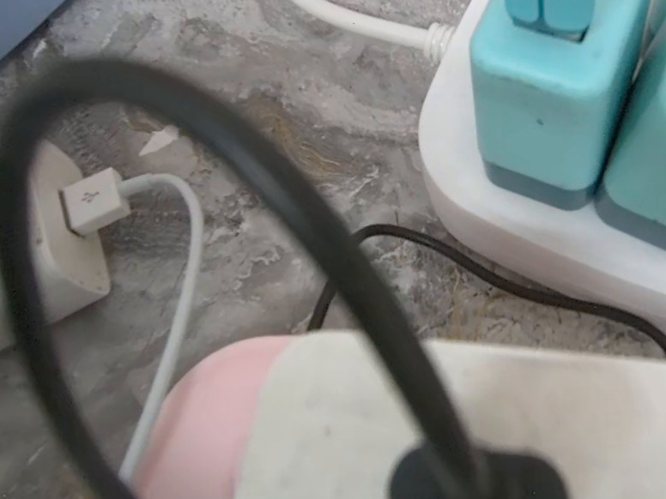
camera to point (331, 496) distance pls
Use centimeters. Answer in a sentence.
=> In this image, the depth of point (331, 496) is roughly 6.5 cm.
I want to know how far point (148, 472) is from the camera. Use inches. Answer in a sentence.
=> Relative to the camera, point (148, 472) sits at a depth of 5.2 in.
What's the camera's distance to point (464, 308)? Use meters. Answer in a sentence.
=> Seen from the camera, point (464, 308) lies at a depth of 0.155 m.
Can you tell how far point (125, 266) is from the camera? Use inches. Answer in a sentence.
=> In this image, the depth of point (125, 266) is roughly 7.3 in.
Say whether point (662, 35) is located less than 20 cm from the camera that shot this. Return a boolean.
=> True
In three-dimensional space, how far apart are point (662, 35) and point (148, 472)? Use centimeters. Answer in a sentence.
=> The distance of point (662, 35) from point (148, 472) is about 13.0 cm.
